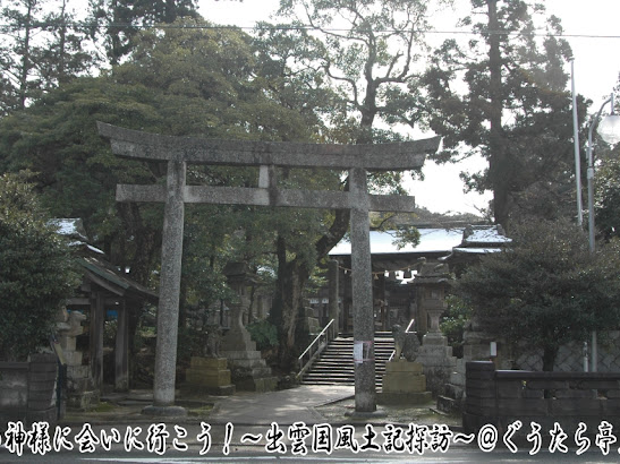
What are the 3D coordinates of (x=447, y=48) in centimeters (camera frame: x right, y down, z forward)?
(606, -815, 2907)

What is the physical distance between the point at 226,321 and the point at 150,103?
12672mm

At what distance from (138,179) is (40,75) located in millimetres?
13014

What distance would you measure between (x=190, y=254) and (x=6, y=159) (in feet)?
22.6

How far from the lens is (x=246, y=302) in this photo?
2258 cm

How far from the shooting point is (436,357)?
796 inches

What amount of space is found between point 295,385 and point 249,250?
5.51 m

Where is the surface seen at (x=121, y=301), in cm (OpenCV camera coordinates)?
(-568, 210, 1952)

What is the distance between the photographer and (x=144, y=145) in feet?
45.9

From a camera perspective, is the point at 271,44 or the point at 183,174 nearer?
the point at 183,174

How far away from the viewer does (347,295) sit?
35610 millimetres

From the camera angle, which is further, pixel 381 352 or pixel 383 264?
pixel 383 264

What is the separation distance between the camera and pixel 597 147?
3809cm

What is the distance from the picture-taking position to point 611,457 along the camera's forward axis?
9773mm

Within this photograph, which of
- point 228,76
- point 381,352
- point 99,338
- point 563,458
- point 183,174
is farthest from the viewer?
point 381,352

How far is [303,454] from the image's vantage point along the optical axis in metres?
10.1

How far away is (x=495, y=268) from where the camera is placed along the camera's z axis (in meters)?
13.1

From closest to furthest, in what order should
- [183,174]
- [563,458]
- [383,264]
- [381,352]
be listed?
[563,458] < [183,174] < [381,352] < [383,264]

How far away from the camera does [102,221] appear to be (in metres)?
21.8

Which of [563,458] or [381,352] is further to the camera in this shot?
[381,352]

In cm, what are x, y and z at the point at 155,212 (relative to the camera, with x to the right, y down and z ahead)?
(-455, -59, 1914)

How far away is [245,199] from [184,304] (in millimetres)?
11583

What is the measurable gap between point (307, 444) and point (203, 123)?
11.0m
